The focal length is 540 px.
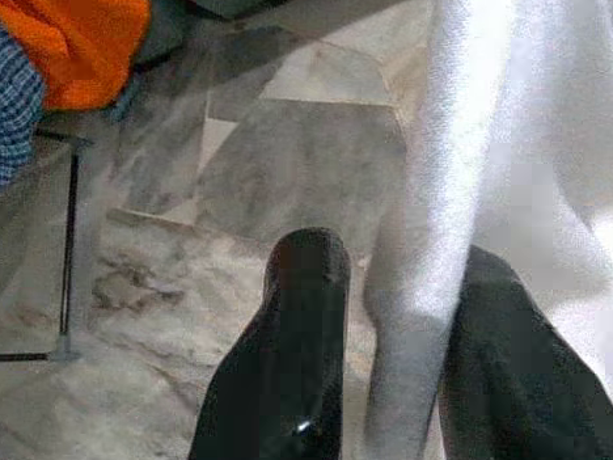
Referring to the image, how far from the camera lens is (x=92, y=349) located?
3.878ft

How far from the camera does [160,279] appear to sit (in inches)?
44.15

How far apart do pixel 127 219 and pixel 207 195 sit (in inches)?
9.00

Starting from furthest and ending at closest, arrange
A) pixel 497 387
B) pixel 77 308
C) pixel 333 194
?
pixel 77 308 → pixel 333 194 → pixel 497 387

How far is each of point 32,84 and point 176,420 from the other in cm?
62.6

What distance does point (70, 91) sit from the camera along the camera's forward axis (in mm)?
984

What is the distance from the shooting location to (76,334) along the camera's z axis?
1.22m

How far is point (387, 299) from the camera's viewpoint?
0.245 feet

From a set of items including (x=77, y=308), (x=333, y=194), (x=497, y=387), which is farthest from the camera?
(x=77, y=308)

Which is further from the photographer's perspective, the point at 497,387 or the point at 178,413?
the point at 178,413

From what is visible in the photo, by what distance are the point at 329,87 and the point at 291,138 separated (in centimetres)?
12.2

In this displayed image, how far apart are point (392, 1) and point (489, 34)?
101.3cm

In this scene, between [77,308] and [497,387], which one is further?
[77,308]

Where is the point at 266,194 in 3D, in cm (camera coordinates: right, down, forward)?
(-7.5, -6.8, 103.0)

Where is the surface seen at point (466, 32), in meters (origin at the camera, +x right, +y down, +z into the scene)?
(0.020, -0.025, 0.065)

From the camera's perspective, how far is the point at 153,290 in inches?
44.31

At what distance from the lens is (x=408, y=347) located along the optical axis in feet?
0.24

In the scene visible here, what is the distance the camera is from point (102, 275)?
121.9 cm

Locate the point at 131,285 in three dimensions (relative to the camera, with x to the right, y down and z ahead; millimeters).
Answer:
(-371, 117, 1162)

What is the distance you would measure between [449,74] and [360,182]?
0.88m

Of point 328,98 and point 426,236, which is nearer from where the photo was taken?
point 426,236

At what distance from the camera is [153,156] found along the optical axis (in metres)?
1.22

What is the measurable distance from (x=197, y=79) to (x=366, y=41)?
408mm
